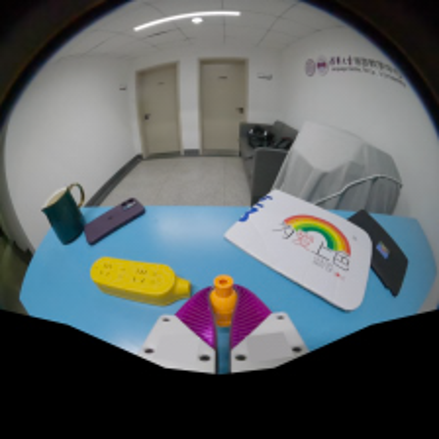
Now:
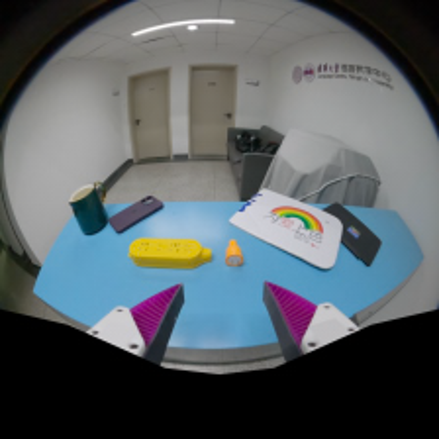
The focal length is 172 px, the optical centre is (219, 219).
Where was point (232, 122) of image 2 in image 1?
[244, 117]
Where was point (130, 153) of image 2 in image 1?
[139, 149]
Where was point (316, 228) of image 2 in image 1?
[342, 247]
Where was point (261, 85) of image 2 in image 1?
[274, 78]
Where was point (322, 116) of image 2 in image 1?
[338, 111]
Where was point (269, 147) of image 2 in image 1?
[282, 143]
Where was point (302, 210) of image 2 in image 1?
[324, 221]
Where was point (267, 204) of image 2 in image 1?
[278, 211]
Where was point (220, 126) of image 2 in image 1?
[232, 121]
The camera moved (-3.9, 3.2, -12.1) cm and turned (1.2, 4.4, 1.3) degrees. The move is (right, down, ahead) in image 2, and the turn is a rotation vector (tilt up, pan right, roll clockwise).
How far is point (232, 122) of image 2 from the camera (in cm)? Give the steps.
Match in image 1: (244, 117)
Lens distortion: too large to triangulate
Depth by eye: about 307.8 cm
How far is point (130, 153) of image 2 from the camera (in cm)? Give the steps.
Match in image 1: (139, 149)
Lens distortion: too large to triangulate
Depth by eye: about 317.4 cm
